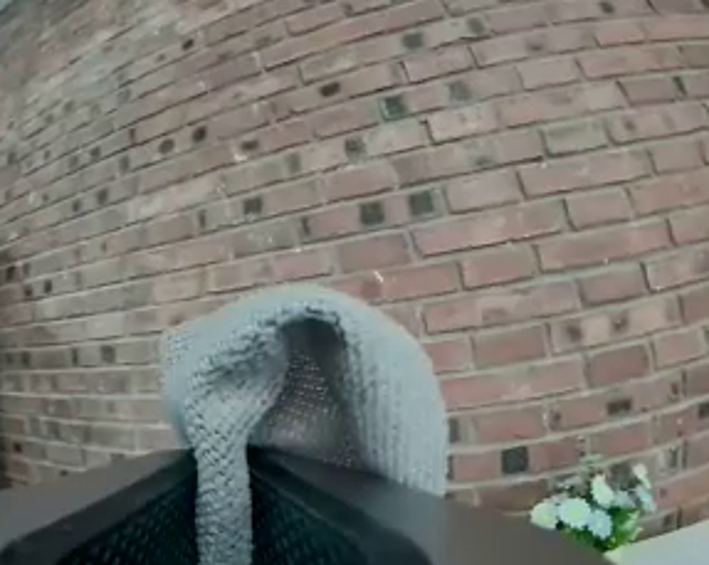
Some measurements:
<question>Quick sanity check: the brick wall seen at (547, 114) more than 1000 mm out from the camera? Return JSON.</question>
<answer>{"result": false}</answer>
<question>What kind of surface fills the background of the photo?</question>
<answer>The background is a wall of reddish-brown bricks with some dark patches.</answer>
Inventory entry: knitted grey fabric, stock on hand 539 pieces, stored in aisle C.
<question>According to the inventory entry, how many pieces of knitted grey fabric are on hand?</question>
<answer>539 pieces</answer>
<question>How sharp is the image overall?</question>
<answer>Somewhat soft and blurry</answer>
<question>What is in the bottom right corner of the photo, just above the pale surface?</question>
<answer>It is a small bunch of pale flowers with green leaves.</answer>
